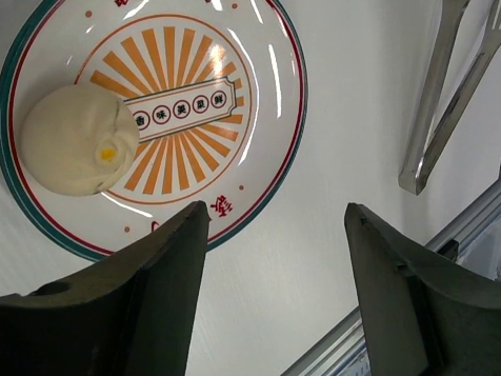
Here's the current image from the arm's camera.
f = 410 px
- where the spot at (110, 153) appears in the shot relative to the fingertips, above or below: above
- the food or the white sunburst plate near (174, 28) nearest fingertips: food
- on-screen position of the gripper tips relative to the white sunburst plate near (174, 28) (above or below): below
